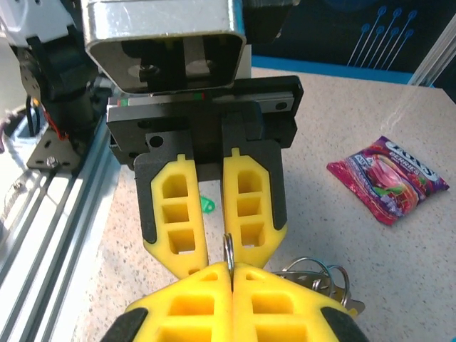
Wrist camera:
**Question:** If you stood facing the lens, would the green-tagged key near x=208, y=206 be on your right compared to the snack packet near x=392, y=182?
**Answer:** yes

**Question:** Which is horizontally closer to the right edge of the image, the snack packet near x=392, y=182 or the green-tagged key near x=208, y=206?
**Answer:** the snack packet

